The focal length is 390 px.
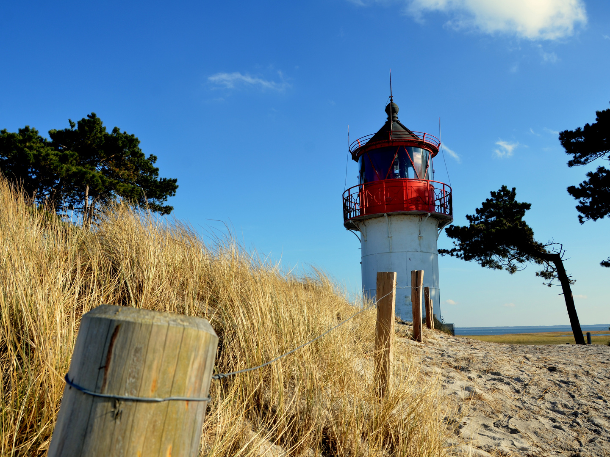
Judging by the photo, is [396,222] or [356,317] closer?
[356,317]

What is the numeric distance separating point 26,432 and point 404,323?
10709 millimetres

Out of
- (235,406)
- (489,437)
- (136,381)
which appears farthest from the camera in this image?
(489,437)

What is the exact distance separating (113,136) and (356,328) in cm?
1516

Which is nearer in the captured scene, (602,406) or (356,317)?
(602,406)

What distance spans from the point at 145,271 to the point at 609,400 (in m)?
5.66

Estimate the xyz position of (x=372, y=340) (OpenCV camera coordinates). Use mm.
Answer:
(895, 1489, 5247)

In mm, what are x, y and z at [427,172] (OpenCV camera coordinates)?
(4379, -1990, 14209)

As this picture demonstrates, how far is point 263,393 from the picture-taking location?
9.68 feet

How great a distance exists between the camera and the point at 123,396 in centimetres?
86

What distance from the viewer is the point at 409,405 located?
312 centimetres

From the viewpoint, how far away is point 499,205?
50.3 feet

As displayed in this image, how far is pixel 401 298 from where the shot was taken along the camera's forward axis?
13.4m

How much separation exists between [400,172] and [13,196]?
446 inches

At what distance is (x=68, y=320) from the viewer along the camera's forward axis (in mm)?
2674

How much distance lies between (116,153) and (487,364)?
52.2ft

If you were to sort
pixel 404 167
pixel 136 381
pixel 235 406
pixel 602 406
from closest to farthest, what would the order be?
1. pixel 136 381
2. pixel 235 406
3. pixel 602 406
4. pixel 404 167

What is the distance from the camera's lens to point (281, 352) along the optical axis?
10.6 feet

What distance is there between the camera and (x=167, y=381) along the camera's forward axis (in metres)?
0.89

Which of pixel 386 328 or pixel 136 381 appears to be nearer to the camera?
pixel 136 381

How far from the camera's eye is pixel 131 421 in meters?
0.87

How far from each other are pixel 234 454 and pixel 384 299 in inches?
88.1

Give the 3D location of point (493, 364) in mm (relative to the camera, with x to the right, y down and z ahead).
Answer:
(2997, 2167, 6355)
